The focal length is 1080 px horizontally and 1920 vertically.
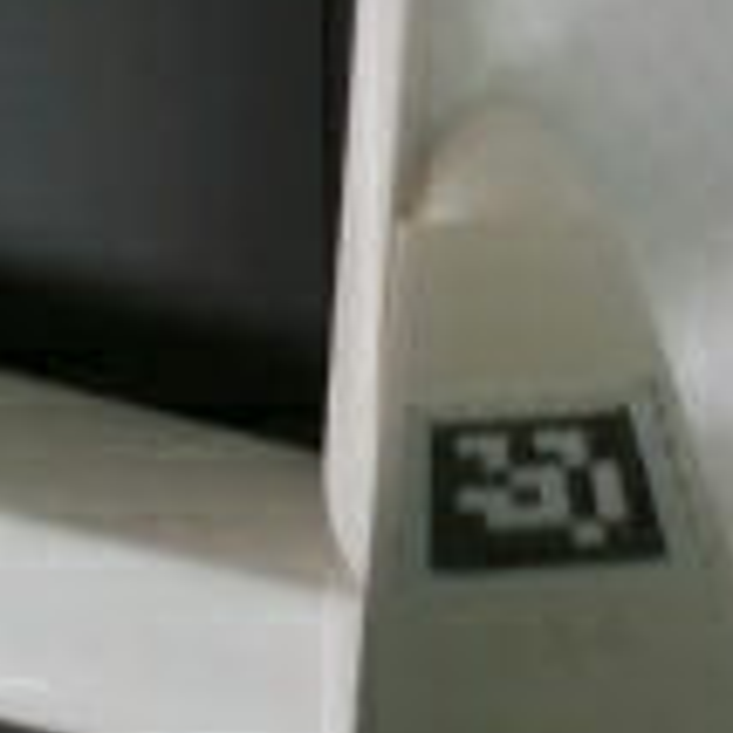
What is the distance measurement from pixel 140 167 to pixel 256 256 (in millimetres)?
21

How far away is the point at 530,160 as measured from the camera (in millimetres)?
171

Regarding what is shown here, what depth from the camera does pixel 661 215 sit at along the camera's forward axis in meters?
0.180

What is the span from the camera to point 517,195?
16.6cm

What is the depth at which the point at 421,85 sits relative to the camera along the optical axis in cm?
17.9

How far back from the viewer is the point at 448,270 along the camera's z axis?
4.90 inches

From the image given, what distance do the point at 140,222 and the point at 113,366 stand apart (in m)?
0.016

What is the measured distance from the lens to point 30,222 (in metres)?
0.191

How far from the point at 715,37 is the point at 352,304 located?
66 mm

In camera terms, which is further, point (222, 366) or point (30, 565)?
point (222, 366)

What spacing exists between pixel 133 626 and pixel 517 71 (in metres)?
0.078

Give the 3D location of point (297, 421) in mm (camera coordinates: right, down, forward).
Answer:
(-12, 5, 194)

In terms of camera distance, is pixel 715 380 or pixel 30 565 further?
pixel 715 380

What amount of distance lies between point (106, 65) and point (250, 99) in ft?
0.077

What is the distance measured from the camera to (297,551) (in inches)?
6.65

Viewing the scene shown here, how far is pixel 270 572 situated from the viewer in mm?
164

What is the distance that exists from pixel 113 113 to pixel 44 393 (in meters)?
0.029

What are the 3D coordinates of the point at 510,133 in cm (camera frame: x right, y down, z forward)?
(2.3, -2.1, 17.3)

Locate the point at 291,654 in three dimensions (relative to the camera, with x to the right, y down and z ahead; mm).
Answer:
(-11, 24, 164)

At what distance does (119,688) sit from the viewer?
16.6cm
